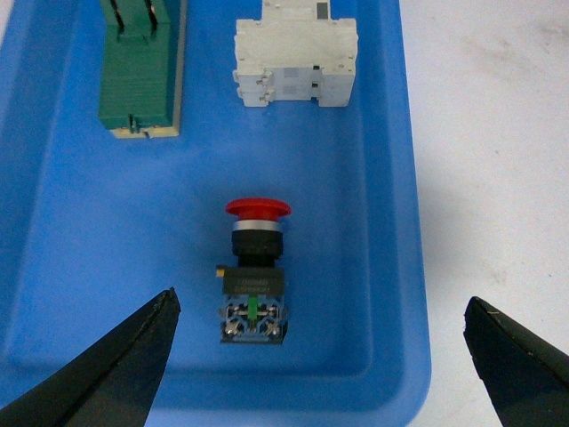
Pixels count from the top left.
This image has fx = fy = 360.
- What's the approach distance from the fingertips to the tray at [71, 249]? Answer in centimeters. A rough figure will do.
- 11 centimeters.
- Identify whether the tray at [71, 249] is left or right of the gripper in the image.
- Left.
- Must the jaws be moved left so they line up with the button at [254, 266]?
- Yes.
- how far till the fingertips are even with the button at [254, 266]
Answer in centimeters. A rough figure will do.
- 7 centimeters.
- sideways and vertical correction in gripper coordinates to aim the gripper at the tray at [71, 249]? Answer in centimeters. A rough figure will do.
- Left by 14 centimeters; down by 6 centimeters.
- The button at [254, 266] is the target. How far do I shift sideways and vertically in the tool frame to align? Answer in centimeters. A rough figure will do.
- Left by 2 centimeters; down by 5 centimeters.
